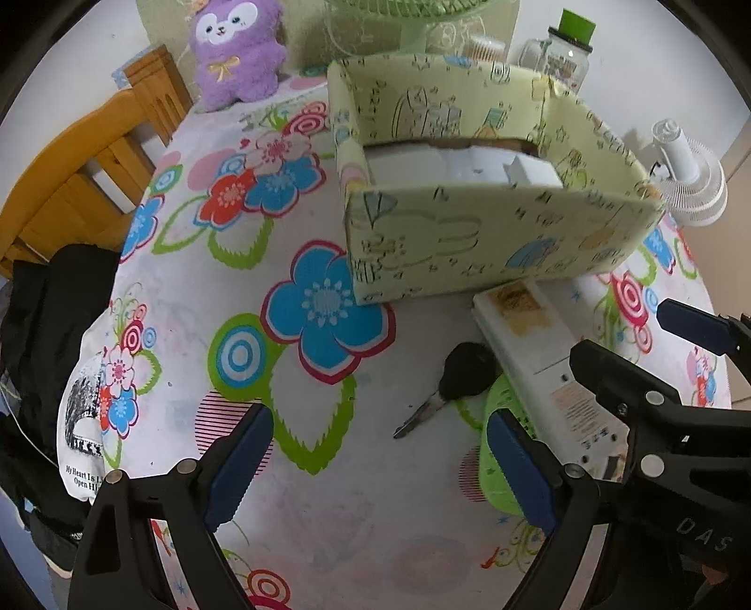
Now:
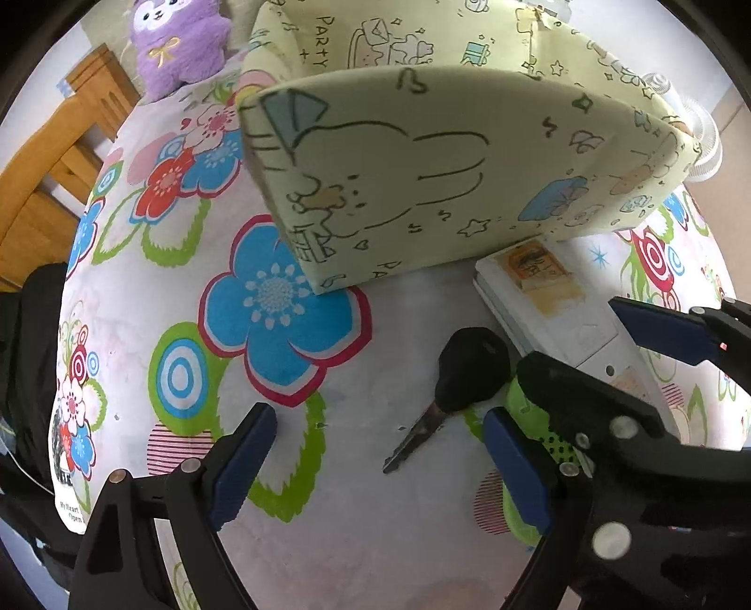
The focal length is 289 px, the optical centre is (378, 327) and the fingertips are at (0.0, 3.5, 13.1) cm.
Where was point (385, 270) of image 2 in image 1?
[409, 293]
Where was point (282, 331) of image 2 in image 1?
[330, 328]
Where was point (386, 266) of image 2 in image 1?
[410, 290]
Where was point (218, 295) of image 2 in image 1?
[281, 297]
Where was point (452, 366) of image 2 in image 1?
[452, 368]
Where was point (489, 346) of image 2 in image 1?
[481, 356]
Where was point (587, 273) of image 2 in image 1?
[560, 308]
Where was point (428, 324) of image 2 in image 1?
[437, 335]
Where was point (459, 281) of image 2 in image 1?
[460, 308]
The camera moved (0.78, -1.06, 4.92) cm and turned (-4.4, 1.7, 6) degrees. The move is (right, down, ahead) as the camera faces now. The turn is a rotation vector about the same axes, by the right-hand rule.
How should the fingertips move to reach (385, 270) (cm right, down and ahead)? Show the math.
Same point in image 1: (409, 293)
Lens distortion: small
Without the rotation = (409, 293) rotated by (4.4, -1.7, -6) degrees = (396, 268)
Disparity in x = 396 - 385 = 11 px
Pixels from centre = 396 - 378 = 18 px
Depth = (focal length * move right - pixels from centre * move ahead) / disparity = (289 * 0.78 - 18 * 4.92) / 11 = (225.42 - 88.56) / 11 = 136.86 / 11 = 12.4 cm
Right of the camera = (x - centre x) * depth / focal length = (385 - 378) * 12.4 / 289 = 0.3 cm
Down from the camera = (y - centre y) * depth / focal length = (270 - 327) * 12.4 / 289 = -2.4 cm
From the fingertips = (right, down, depth) - fingertips = (0.3, -2.4, 12.4) - (0.0, 3.5, 13.1) = (0.3, -5.9, -0.7) cm
Would closing now pinch that exact spot? no
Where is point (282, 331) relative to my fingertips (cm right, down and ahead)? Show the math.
Same point in image 1: (330, 328)
Lens distortion: too large to triangulate
Depth by eye: about 12.4 cm
Right of the camera: about -4.3 cm
Down from the camera: about 0.2 cm
From the fingertips = (right, down, depth) - fingertips = (-4.3, 0.2, 12.4) - (0.0, 3.5, 13.1) = (-4.3, -3.3, -0.7) cm
Would closing now pinch that exact spot? no
